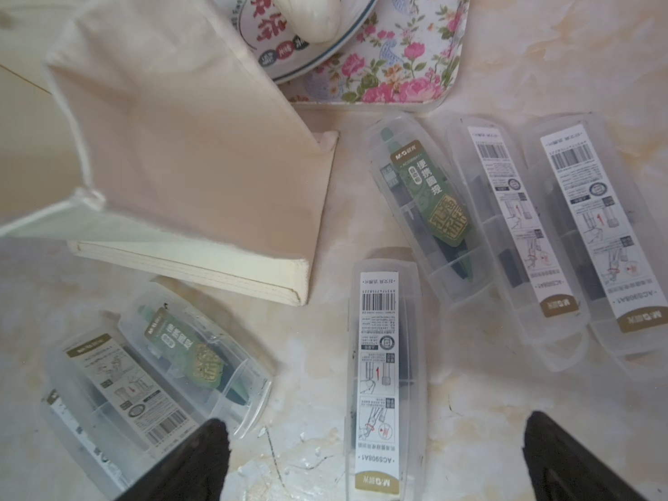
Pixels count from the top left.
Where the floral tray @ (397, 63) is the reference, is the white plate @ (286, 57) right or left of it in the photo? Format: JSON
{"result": "left"}
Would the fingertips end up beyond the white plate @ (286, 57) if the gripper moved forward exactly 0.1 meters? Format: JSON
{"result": false}
